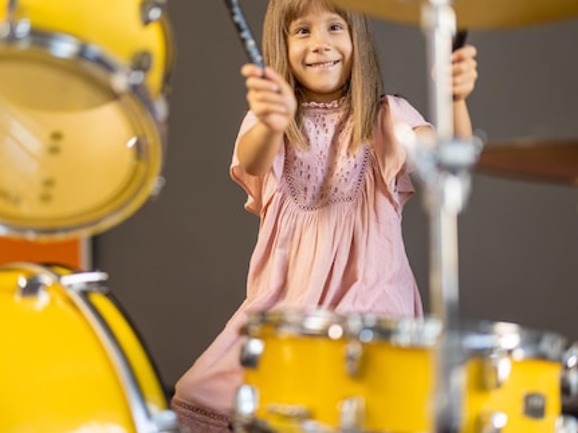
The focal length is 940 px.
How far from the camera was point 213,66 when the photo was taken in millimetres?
2609

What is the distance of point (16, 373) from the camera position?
2.95 ft

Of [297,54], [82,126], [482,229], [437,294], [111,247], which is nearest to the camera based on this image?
[437,294]

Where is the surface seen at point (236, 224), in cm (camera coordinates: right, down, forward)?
(-14, 2, 256)

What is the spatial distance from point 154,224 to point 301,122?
1.35 meters

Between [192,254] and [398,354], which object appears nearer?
[398,354]

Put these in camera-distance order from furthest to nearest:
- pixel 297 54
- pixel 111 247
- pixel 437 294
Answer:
pixel 111 247 > pixel 297 54 > pixel 437 294

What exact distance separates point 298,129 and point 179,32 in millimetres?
1384

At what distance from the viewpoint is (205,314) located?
8.50ft

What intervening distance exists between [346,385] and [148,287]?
75.0 inches

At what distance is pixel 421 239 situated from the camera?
237cm

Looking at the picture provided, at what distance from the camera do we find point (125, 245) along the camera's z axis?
2713 mm

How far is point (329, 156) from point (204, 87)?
51.5 inches

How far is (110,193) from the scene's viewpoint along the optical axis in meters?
0.89

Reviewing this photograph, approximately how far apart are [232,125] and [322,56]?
3.99ft

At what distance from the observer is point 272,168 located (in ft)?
4.45

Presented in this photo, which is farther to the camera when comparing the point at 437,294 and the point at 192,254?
the point at 192,254

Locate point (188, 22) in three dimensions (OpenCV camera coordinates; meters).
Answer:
(-0.28, -0.55, 2.64)

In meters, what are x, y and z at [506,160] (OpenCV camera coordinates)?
(0.21, -0.05, 0.90)

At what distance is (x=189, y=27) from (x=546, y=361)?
1.96 meters

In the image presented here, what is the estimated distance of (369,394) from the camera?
81 cm

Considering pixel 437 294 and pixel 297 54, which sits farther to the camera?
pixel 297 54

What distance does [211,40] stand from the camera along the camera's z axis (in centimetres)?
262
